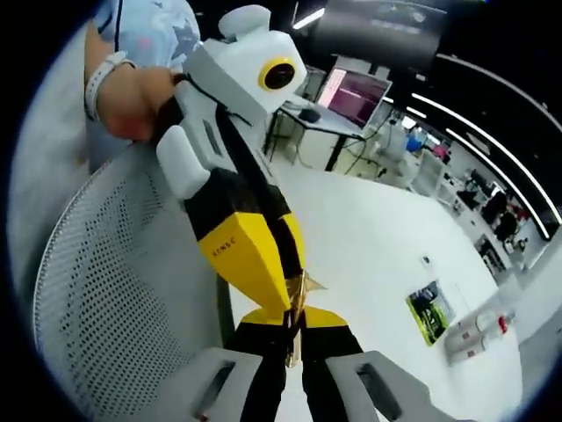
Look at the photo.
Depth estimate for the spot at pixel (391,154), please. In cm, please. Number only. 227.2
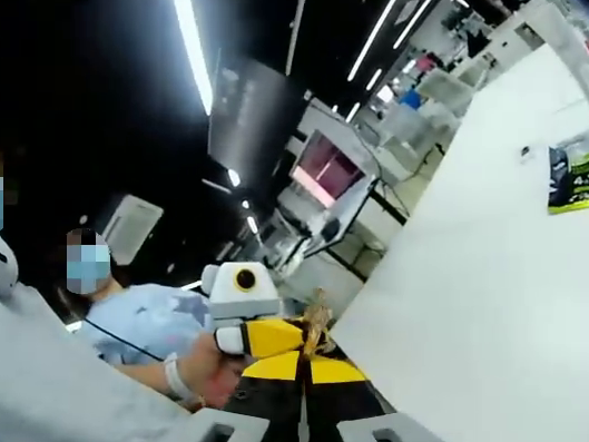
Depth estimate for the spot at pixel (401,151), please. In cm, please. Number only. 300.0
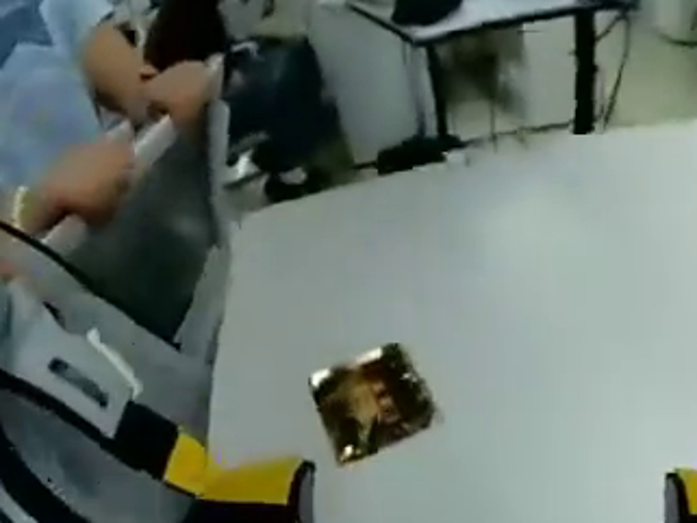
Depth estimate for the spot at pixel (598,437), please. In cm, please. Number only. 19.4
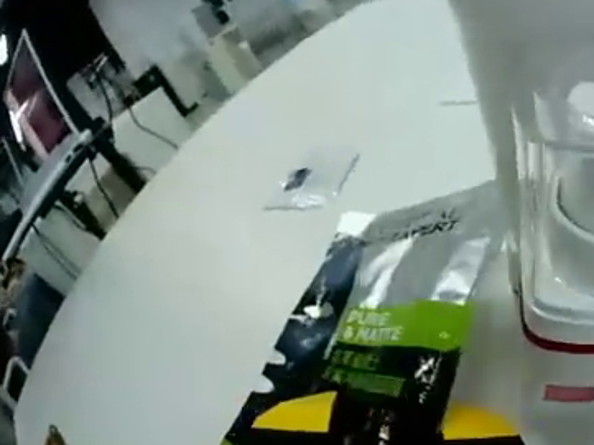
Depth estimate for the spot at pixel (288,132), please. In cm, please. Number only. 36.5
